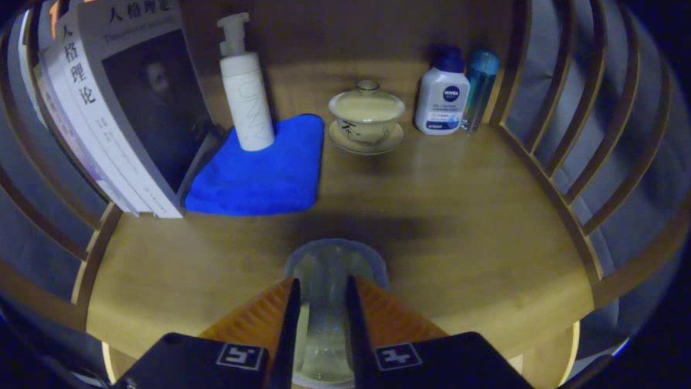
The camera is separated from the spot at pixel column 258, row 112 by 251 millimeters.
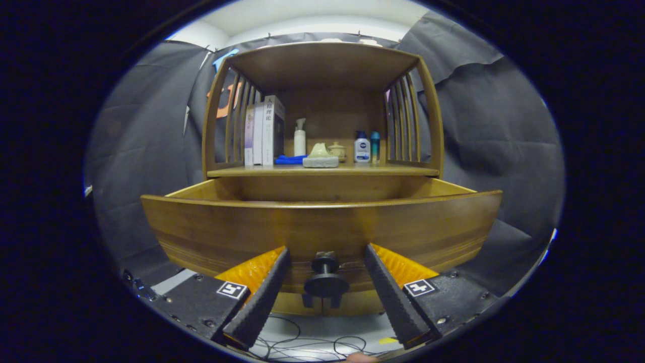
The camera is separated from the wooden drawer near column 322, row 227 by 138 millimeters.
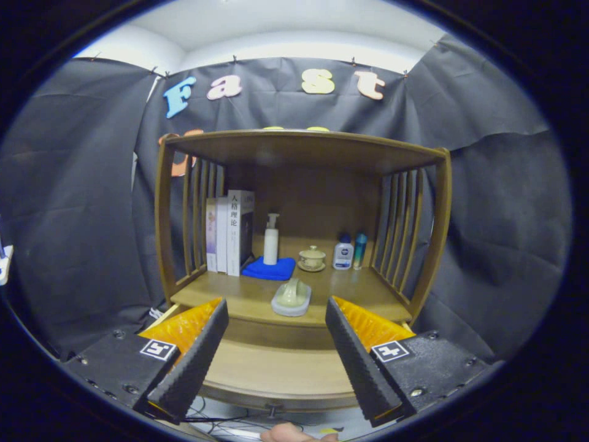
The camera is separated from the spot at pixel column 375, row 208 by 632 millimeters.
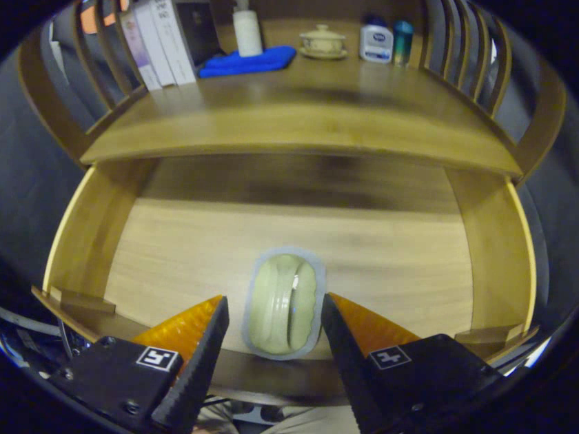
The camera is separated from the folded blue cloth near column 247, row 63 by 254 millimeters.
